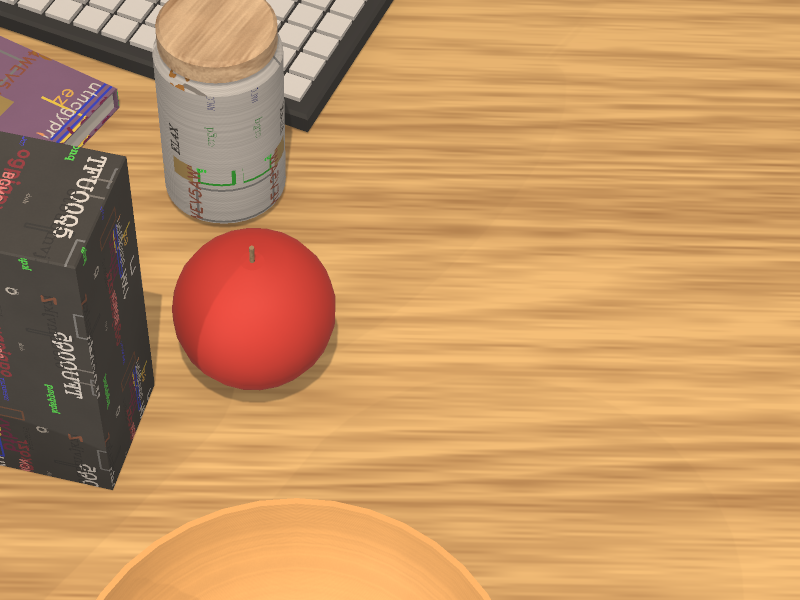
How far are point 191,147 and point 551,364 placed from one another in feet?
0.724

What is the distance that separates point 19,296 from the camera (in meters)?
0.748

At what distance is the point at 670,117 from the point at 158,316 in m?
0.328

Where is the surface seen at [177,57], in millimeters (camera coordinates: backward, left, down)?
(-875, 111, -121)

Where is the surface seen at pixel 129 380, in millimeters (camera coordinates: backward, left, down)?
(-847, 131, 39)

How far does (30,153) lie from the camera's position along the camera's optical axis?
29.99 inches

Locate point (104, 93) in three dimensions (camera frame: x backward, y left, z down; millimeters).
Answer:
(-1004, 170, -119)

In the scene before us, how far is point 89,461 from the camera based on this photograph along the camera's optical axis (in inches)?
33.14

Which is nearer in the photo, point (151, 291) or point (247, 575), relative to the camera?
point (247, 575)

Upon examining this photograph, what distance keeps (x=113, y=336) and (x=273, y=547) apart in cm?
12.2

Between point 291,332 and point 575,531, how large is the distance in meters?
0.169

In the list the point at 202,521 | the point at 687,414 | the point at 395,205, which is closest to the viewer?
the point at 202,521

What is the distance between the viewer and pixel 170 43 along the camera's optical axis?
878 mm

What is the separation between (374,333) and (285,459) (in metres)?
0.092

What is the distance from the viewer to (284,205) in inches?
38.53

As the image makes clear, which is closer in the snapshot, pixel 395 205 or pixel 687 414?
pixel 687 414

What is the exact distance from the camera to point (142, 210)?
0.972 metres

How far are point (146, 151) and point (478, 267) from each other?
0.671ft

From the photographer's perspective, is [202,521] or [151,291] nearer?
[202,521]

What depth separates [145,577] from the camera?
78.6 cm

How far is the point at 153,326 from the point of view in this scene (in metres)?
0.922

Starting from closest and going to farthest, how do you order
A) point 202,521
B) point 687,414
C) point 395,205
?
point 202,521 < point 687,414 < point 395,205

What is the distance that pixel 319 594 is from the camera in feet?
2.666
